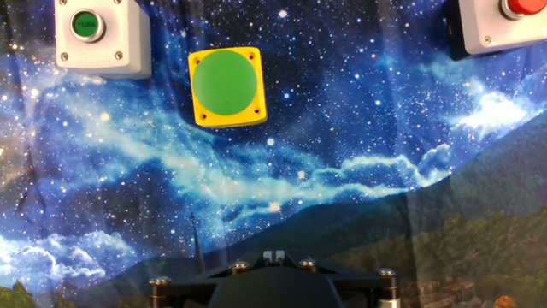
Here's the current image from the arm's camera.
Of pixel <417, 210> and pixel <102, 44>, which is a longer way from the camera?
pixel <417, 210>
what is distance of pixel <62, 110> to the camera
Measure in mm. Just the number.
439
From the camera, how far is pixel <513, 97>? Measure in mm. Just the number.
442
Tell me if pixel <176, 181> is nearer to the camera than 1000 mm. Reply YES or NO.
YES
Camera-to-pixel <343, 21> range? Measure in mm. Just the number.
439
